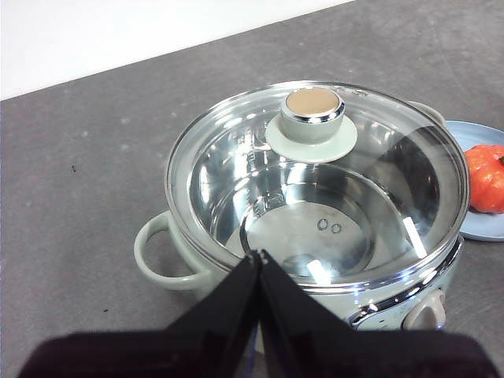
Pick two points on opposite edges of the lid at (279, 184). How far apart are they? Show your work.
Actual span ≈ 23.1 cm
Endpoints: (166, 184), (466, 184)
Span in pixels = 466 − 166 = 300 px
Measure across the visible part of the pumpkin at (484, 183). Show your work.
Actual span ≈ 7.9 cm
Endpoints: (484, 145), (484, 212)
Span in pixels = 212 − 145 = 67 px
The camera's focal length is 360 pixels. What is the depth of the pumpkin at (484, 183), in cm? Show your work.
Distance from the camera = focal length × actual span / span in pixels = 360 × 7.9 / 67 = 42.4 cm
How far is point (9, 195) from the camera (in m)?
0.492
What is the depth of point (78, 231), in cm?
44.1
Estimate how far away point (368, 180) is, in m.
0.378
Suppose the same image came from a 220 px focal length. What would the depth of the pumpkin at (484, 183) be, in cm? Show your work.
Distance from the camera = focal length × actual span / span in pixels = 220 × 7.9 / 67 = 25.9 cm
